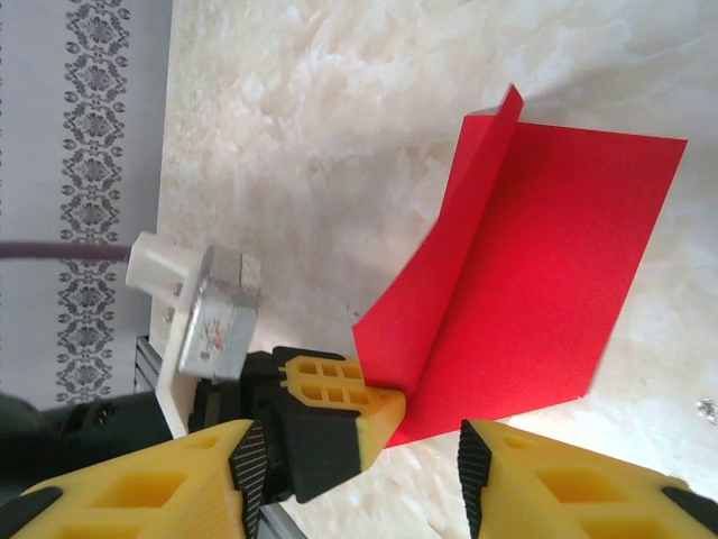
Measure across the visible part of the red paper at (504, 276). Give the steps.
Physical size: about 15.3 cm
Opposite edges: (441, 432), (565, 128)
Apparent size = sqrt((565 - 441)^2 + (432 - 128)^2) = 328 px
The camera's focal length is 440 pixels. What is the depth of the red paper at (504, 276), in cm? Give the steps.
Depth = focal length * physical size / apparent size = 440 * 15.3 / 328 = 20.5 cm
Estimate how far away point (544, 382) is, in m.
0.182
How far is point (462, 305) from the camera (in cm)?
21.0
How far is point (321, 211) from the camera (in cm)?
30.5
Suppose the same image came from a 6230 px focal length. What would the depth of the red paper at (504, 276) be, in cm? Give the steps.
Depth = focal length * physical size / apparent size = 6230 * 15.3 / 328 = 290.6 cm
